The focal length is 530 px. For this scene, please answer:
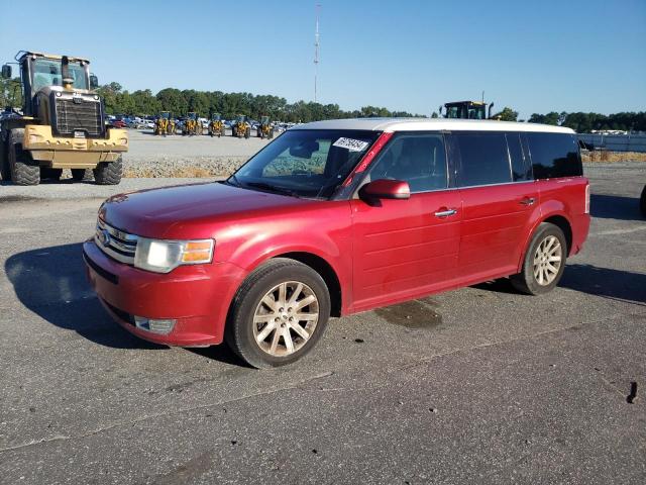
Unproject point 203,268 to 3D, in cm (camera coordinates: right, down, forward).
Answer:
(-76, 16, 338)

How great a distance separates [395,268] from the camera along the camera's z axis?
4.28 meters

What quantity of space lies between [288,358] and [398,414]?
931 mm

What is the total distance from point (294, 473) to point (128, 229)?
1938 millimetres

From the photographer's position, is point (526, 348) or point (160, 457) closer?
point (160, 457)

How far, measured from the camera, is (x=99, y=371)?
3594mm

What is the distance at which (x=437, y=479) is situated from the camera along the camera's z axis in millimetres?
2613

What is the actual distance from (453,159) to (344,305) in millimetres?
1693

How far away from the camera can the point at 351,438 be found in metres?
2.94

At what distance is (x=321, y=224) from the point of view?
12.5 ft

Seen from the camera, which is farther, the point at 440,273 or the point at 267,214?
the point at 440,273

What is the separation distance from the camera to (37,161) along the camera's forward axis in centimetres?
1288

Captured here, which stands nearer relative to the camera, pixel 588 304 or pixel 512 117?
pixel 588 304

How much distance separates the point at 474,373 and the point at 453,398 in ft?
1.49

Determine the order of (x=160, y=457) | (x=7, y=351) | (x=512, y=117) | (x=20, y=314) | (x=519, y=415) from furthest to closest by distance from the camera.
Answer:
1. (x=512, y=117)
2. (x=20, y=314)
3. (x=7, y=351)
4. (x=519, y=415)
5. (x=160, y=457)

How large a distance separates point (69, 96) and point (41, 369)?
11.0m

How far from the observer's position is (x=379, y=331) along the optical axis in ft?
14.8

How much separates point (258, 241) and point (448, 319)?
2173 millimetres

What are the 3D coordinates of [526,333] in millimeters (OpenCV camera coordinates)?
(1765, 793, 4586)

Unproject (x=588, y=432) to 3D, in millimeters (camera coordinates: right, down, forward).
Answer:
(1552, 1110, 3084)

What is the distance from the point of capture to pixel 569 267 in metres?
7.02

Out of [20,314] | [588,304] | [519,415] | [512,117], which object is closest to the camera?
[519,415]

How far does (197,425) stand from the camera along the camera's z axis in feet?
9.85
